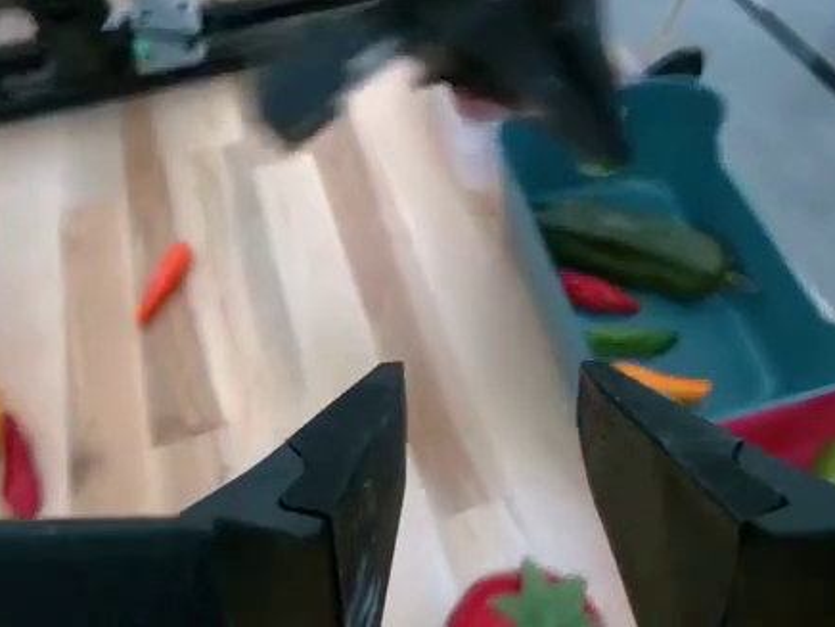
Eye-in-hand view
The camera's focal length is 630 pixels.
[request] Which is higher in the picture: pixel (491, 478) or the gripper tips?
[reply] In the picture, the gripper tips appear higher than pixel (491, 478).
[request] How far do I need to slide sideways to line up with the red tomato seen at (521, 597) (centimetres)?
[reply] For the fingers to line up with the red tomato seen at (521, 597), the hand should shift 2.3 cm right.
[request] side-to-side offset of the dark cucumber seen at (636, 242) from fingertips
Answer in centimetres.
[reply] Measured sideways from the fingers, the position of the dark cucumber seen at (636, 242) is 10.7 cm right.
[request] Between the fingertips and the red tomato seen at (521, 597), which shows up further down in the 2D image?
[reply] The red tomato seen at (521, 597) is further down in the 2D image.
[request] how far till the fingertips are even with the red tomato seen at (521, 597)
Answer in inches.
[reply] For the fingertips to be even with the red tomato seen at (521, 597), the arm must advance 3.5 in.
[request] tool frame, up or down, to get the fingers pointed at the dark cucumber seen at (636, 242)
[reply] In the gripper frame, the vertical direction toward the dark cucumber seen at (636, 242) is down.
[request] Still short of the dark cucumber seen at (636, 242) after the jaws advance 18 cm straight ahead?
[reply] yes
